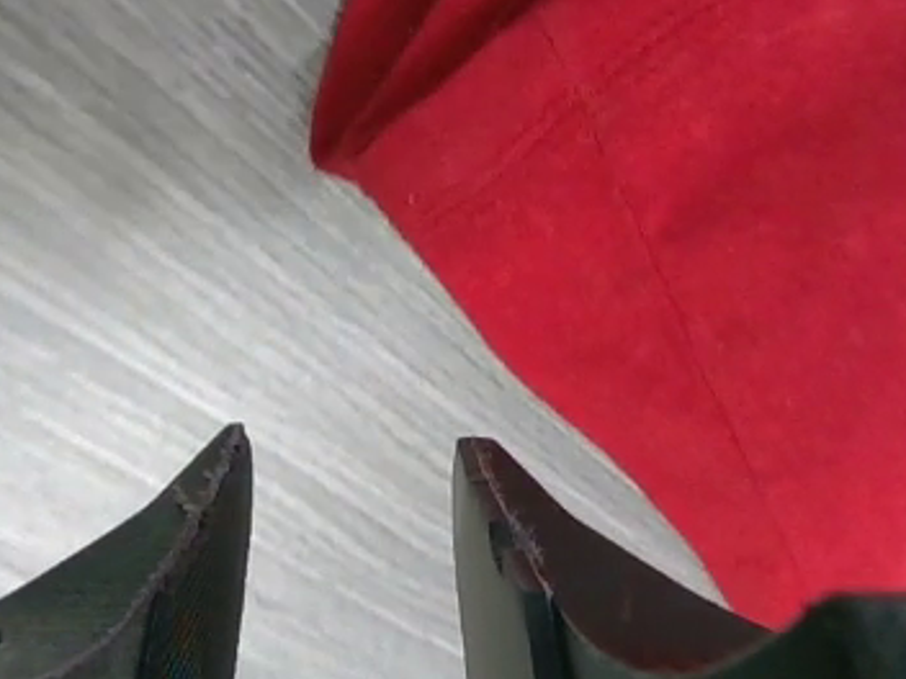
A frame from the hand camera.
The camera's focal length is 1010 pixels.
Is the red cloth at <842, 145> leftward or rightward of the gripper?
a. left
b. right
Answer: b
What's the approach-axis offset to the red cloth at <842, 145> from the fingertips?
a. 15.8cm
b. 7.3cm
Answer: b
